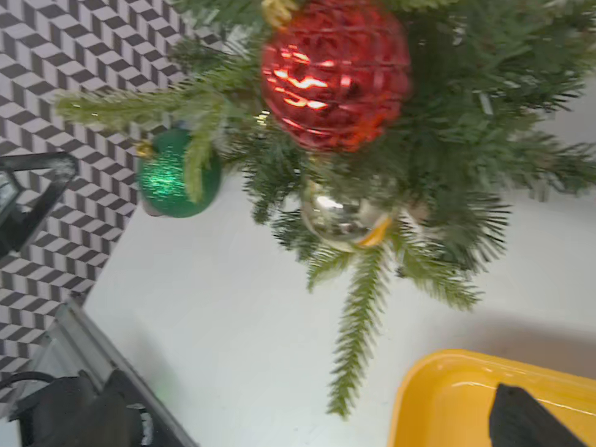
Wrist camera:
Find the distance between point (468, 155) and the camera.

The distance from the camera to point (468, 155) is 0.195 m.

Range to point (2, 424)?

Point (2, 424) has a depth from the camera of 0.433 m.

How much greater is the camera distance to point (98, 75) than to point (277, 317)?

Compared with point (277, 317), point (98, 75) is farther from the lens by 0.189 m.

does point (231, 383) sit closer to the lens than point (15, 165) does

no

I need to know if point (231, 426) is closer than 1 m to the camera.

yes

